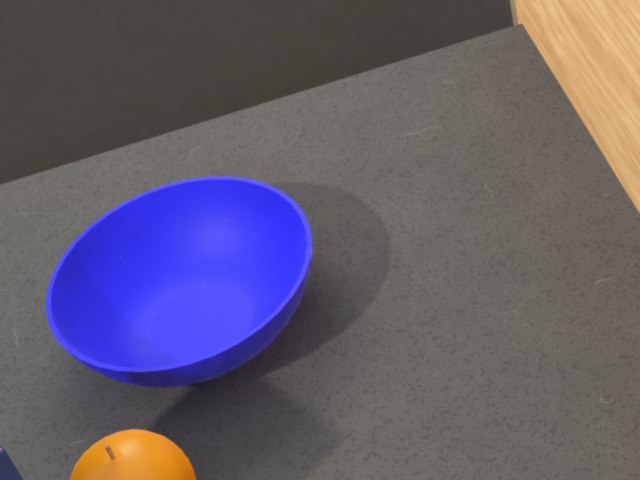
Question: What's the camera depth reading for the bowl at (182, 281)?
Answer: That's 0.836 m.

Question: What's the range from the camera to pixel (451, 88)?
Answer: Pixel (451, 88) sits about 0.932 m away.

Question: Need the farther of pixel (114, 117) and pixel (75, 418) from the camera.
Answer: Pixel (114, 117) is further away.

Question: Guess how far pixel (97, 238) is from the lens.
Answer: That's 0.825 m.

